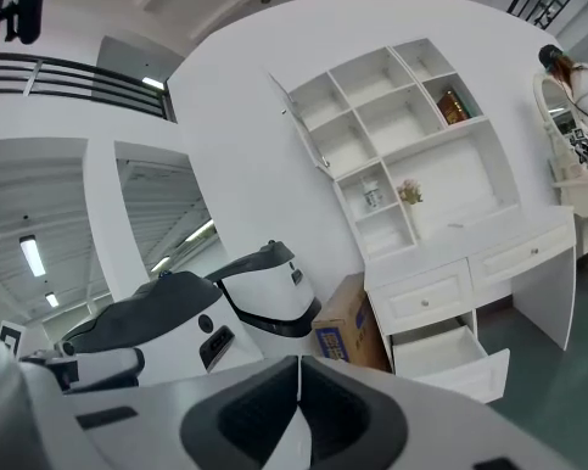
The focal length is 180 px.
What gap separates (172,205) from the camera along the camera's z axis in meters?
2.912

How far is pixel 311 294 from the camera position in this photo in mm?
1082

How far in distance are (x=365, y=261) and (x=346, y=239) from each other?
281mm

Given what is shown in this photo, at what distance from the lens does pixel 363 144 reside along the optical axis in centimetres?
111.9

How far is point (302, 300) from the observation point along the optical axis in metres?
0.945

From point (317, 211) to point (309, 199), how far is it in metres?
0.102

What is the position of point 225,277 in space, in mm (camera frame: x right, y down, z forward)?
(-337, 201, 858)

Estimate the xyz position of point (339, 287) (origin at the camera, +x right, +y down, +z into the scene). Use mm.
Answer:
(267, 310, 1032)

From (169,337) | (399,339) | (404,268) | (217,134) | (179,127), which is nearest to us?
(169,337)

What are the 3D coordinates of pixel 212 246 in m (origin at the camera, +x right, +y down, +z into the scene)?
(-1.997, 0.250, 4.296)

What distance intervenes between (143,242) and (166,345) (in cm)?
451.4

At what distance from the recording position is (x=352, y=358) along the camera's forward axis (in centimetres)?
63.1

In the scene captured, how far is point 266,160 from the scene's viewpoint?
1.408m

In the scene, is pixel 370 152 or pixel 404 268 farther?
pixel 370 152

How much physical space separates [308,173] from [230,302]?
98.0 cm

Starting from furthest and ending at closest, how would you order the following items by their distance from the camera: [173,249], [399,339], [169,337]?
1. [173,249]
2. [399,339]
3. [169,337]

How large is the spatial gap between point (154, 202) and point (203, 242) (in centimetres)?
192.2

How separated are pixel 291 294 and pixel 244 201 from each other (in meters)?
0.951

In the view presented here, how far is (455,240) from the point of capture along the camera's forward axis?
684 mm

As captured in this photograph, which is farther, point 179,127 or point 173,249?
point 173,249

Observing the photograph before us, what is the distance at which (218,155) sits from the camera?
5.216 feet

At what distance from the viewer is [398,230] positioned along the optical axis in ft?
3.572

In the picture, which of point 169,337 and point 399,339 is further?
point 399,339
